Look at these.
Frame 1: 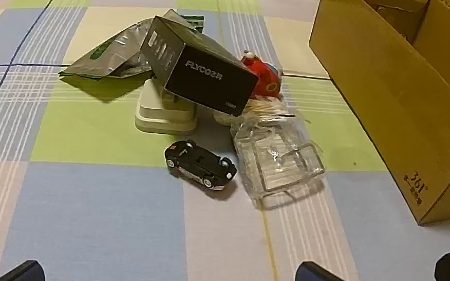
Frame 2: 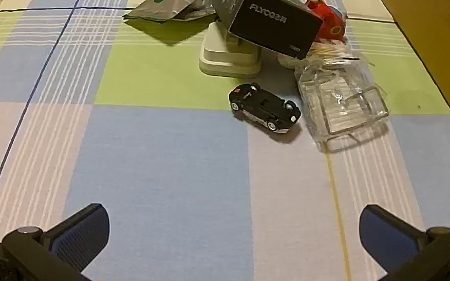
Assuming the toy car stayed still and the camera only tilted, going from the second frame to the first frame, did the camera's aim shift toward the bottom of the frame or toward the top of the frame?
toward the top of the frame
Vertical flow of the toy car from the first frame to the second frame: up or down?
up
